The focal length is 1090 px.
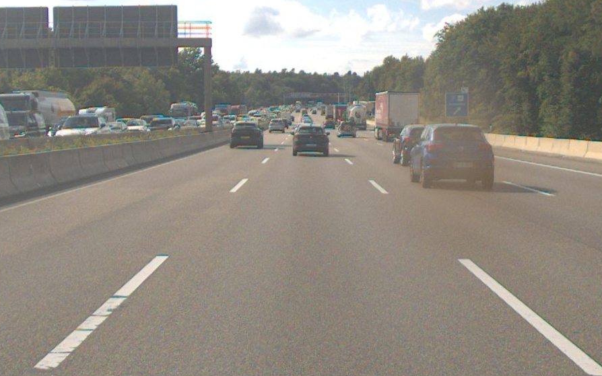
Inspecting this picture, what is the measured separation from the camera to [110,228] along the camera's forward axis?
635 inches

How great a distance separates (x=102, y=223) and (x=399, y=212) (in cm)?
525

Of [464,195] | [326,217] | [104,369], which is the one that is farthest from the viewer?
[464,195]

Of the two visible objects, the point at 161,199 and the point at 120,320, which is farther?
the point at 161,199

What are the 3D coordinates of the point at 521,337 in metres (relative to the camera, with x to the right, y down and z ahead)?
(1.62, 1.04, 7.99)

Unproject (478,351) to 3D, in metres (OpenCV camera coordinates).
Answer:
(1.21, 1.06, 7.46)

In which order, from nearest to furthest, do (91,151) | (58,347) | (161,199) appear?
(58,347), (161,199), (91,151)

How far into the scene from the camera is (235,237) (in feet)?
48.2

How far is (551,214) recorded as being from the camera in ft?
61.7

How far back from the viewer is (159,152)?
148 ft

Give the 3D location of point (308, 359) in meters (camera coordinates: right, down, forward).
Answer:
(0.05, 1.08, 7.24)

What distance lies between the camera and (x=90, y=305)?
9313 mm

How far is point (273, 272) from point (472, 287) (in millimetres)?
2166

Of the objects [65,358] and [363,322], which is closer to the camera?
[65,358]

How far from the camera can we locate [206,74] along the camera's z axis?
78.4 m

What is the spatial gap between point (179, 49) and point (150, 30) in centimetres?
252

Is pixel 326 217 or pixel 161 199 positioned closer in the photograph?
pixel 326 217

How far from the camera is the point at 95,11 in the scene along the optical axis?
7940cm

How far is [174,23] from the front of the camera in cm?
7924

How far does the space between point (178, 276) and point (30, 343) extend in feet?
11.2

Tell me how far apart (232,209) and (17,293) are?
31.4 feet

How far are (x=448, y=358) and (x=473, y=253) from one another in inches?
235

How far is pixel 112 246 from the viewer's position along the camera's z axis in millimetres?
13663
